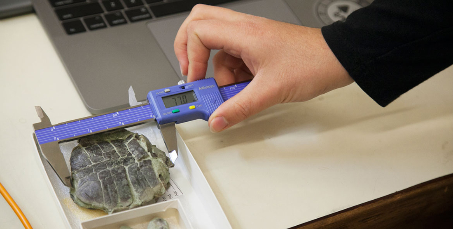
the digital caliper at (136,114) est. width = 66 mm
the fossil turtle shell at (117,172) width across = 75 mm
